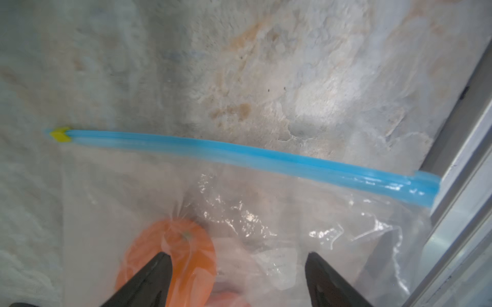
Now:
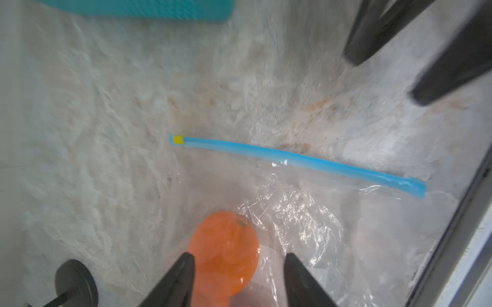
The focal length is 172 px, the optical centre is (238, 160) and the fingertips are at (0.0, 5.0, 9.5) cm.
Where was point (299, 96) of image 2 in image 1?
[215, 24]
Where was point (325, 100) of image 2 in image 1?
[257, 24]
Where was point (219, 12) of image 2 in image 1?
out of view
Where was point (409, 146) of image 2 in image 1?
[380, 80]
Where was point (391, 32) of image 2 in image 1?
out of view
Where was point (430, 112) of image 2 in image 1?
[411, 17]
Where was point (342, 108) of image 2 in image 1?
[285, 35]
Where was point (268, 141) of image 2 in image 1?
[190, 113]
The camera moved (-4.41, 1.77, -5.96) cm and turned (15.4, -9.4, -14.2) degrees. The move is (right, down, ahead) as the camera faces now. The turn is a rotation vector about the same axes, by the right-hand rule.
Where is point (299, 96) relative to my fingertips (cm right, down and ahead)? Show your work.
Same point in image 1: (215, 24)
Lens distortion: small
With the camera's turn undone = (215, 24) rotated by (-15.4, 9.4, 14.2) degrees = (268, 88)
Shift in x = 268 - 299 = -31 px
Pixels from centre = 268 - 238 = 30 px
Depth = (focal length * move right - pixels from centre * move ahead) / shift = (172 * (-4.41) - 30 * (-5.96)) / (-31) = (-758.52 - (-178.8)) / (-31) = -579.72 / (-31) = 18.7 cm
Right of the camera: about 6.6 cm
Down from the camera: about -6.6 cm
From the fingertips = (right, down, depth) - fingertips = (6.6, -6.6, 18.7) - (0.0, 5.0, 9.5) = (6.6, -11.6, 9.2) cm
Between the fingers? no
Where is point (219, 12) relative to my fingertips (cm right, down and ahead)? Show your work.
Same point in image 1: out of view, so can't triangulate
Depth by eye: about 18.4 cm
Right of the camera: about -2.0 cm
Down from the camera: about -15.0 cm
From the fingertips = (right, down, depth) - fingertips = (-2.0, -15.0, 18.4) - (0.0, 5.0, 9.5) = (-2.0, -20.0, 8.9) cm
Between the fingers? no
